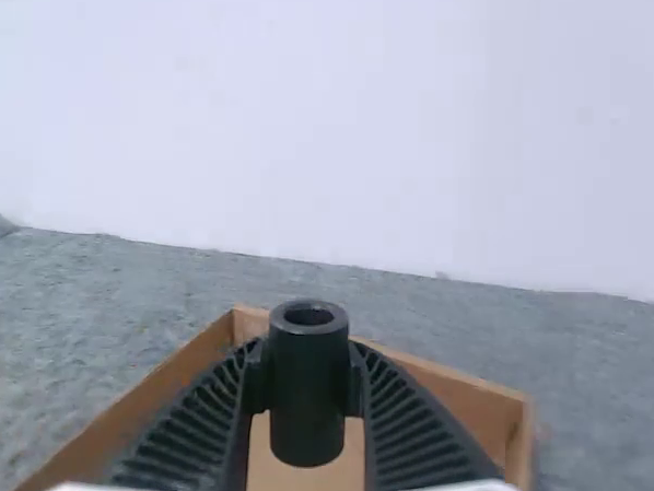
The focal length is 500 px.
What's the z-distance of point (150, 151) from the camera?
=> 436 millimetres
Which of point (541, 377) and the black sleeve located at (306, 390) is the camera farther from?
=> Point (541, 377)
Please compute the straight-line distance between point (119, 190) and the black sleeve located at (306, 390).
=> 406 millimetres
What distance is point (422, 259) from the camera at?
=> 425 millimetres
How far is point (553, 50) from where the picture was taken?
=> 332 millimetres
Let me know the depth of point (65, 10).
=> 392 millimetres
